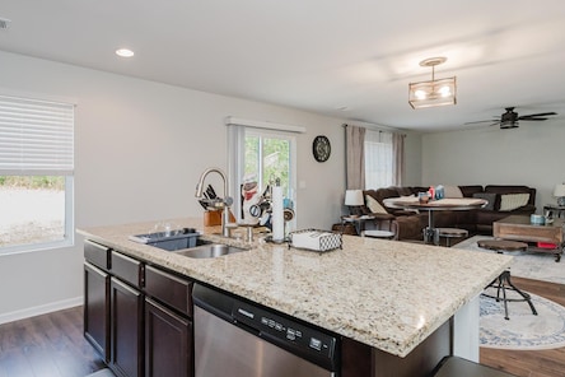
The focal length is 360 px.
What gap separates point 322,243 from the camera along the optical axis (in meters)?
1.83

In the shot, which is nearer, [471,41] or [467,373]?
[467,373]

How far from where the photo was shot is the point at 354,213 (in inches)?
274

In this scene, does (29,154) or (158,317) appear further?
(29,154)

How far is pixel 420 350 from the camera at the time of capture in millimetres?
1259

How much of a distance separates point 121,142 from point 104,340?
87.0 inches

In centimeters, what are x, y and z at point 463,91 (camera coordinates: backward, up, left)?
(-511, 131, -238)

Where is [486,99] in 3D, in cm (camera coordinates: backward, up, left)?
(-572, 132, -297)

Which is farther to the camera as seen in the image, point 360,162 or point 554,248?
point 360,162

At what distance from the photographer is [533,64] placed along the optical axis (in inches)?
158

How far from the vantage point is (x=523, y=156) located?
9080 millimetres

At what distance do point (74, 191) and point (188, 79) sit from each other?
1.75 metres

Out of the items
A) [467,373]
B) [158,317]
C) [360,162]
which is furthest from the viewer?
[360,162]

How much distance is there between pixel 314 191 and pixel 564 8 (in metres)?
4.25

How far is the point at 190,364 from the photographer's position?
1484 mm

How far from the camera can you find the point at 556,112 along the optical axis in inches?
283

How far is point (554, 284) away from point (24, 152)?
5.76m

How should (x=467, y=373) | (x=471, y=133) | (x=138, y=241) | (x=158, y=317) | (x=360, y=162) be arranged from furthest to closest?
(x=471, y=133), (x=360, y=162), (x=138, y=241), (x=158, y=317), (x=467, y=373)

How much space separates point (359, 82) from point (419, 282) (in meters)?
3.50

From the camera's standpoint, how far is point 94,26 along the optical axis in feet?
8.09

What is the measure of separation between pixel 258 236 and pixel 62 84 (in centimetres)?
259

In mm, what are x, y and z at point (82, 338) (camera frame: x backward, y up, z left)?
(-2705, -1204, 1619)

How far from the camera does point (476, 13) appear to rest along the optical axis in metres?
2.66
